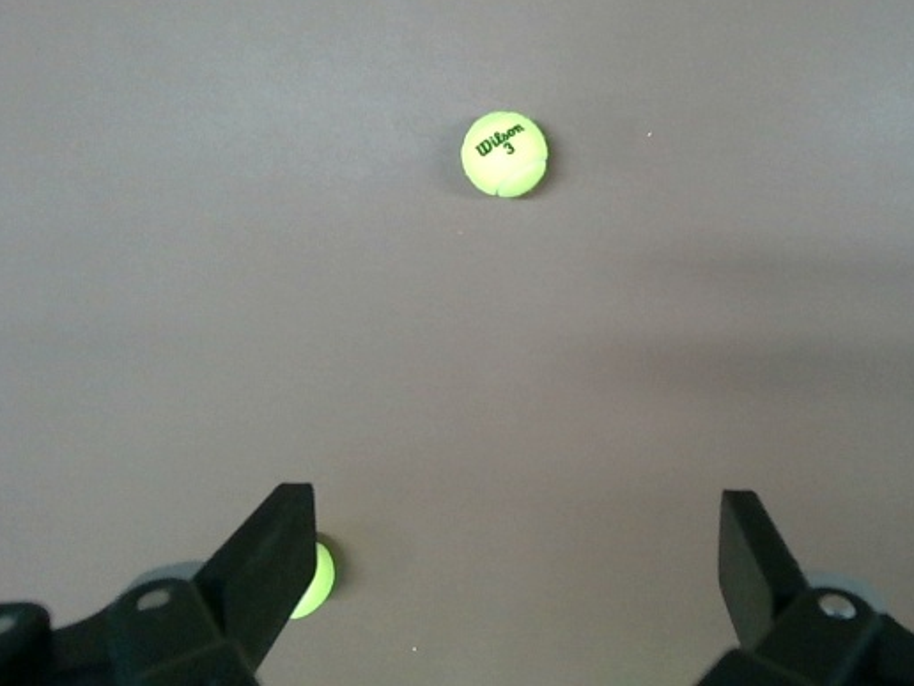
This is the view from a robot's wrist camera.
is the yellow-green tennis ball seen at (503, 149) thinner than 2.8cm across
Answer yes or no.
No
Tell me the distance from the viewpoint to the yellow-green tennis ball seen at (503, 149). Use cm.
53.3
